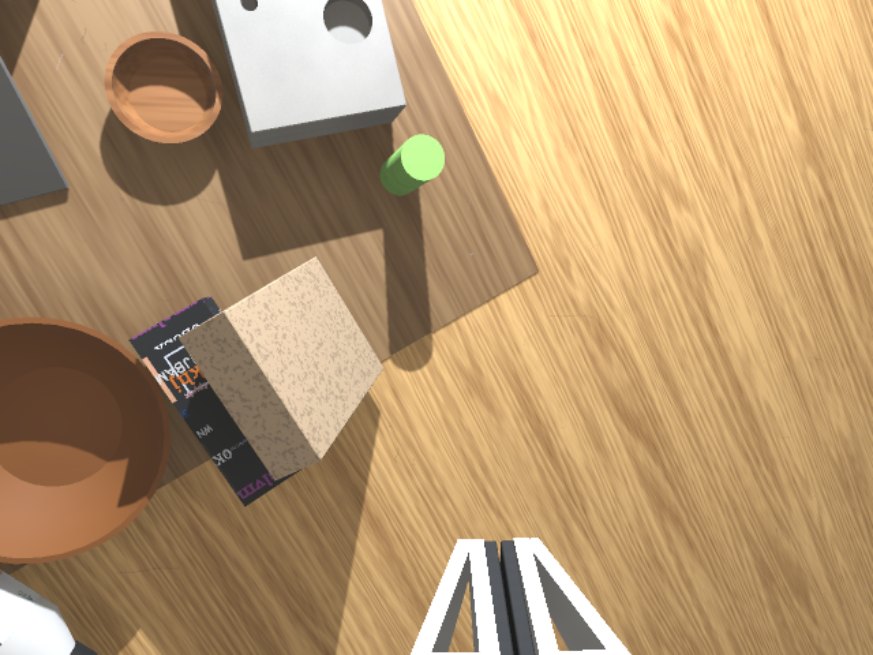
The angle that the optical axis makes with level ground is 73°.
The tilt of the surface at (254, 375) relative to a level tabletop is 30°.
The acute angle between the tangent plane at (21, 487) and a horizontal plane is 34°.
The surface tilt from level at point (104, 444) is 1°.
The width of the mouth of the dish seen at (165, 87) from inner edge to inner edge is 0.051 metres.
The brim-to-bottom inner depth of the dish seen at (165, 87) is 0.014 metres.
